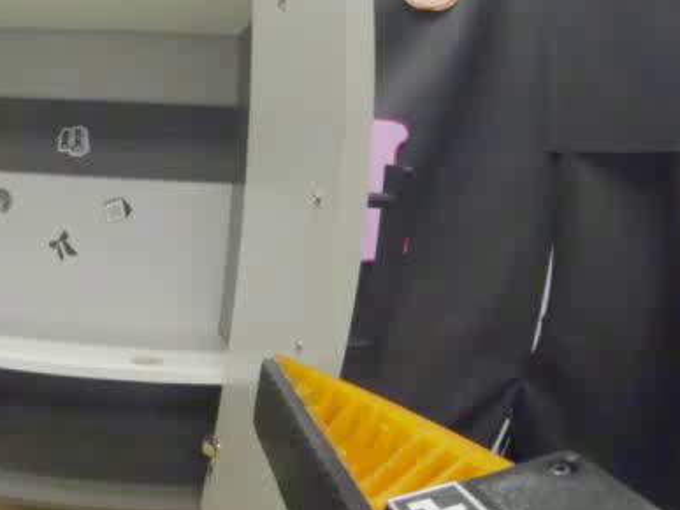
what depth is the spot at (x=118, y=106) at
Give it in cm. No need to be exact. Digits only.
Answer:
72
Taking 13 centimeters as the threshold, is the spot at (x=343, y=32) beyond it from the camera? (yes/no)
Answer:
Yes.
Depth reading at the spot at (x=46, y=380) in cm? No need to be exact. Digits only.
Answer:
81
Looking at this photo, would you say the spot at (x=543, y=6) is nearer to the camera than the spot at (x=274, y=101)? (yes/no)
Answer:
No.
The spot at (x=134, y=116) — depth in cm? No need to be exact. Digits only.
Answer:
73
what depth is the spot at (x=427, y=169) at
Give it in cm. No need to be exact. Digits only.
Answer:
116
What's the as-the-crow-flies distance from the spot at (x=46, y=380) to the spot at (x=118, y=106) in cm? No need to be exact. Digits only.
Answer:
52
